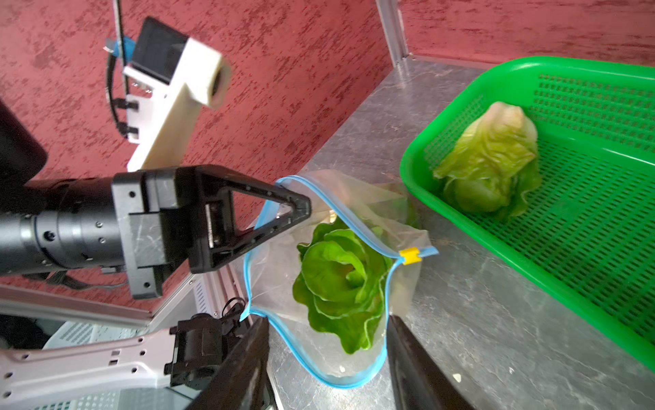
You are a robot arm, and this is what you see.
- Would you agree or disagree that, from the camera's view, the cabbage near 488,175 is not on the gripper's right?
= disagree
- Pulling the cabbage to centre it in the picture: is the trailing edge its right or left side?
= right
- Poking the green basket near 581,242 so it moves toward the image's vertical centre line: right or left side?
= right
